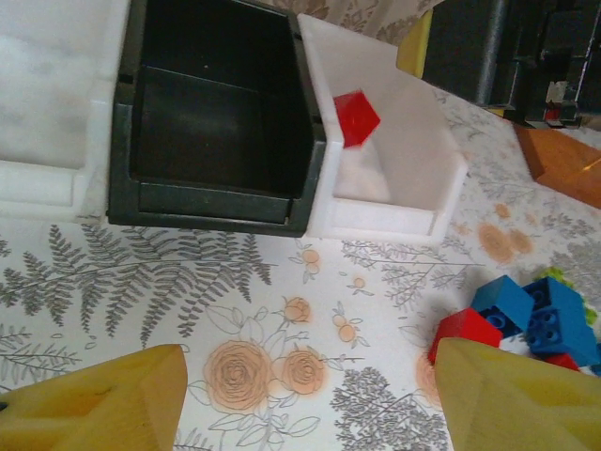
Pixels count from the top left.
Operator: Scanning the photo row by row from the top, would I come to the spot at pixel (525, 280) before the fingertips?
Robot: Yes
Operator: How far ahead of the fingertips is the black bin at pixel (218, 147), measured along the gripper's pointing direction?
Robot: 21.8cm
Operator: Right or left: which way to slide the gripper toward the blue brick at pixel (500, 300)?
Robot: Right
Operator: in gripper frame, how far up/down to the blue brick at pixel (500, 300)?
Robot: 10.5cm down
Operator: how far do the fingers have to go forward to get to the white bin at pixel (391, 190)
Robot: 25.8cm
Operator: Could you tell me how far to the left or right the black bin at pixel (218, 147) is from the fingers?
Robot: 7.0cm left
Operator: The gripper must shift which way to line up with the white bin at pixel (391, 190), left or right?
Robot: Right
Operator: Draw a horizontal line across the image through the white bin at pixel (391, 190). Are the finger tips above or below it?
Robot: Below
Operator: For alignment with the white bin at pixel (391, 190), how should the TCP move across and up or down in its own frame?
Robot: 8.0cm right, then 4.9cm down
